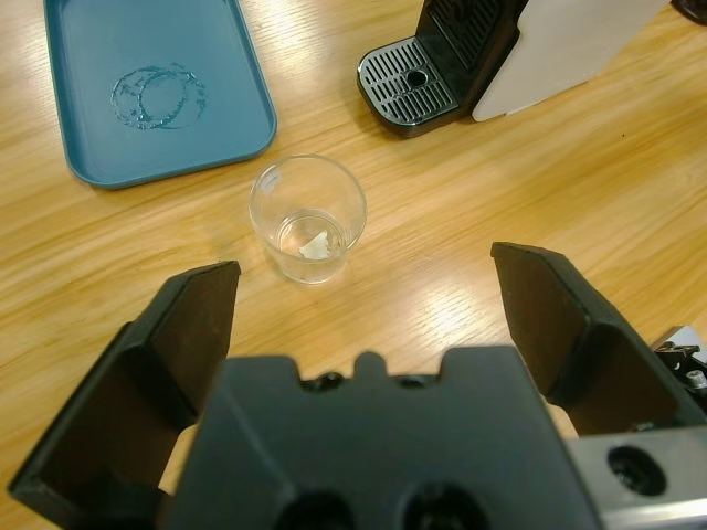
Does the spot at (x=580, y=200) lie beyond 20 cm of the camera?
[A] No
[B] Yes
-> B
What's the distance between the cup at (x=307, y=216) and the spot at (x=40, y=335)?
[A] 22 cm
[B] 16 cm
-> A
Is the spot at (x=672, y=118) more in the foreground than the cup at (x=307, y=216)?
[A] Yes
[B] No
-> B
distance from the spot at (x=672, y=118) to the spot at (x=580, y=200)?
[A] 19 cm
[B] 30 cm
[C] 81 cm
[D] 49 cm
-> A
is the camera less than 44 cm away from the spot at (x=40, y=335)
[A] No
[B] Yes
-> B
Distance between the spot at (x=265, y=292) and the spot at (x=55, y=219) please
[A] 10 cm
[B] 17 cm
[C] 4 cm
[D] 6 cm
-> B
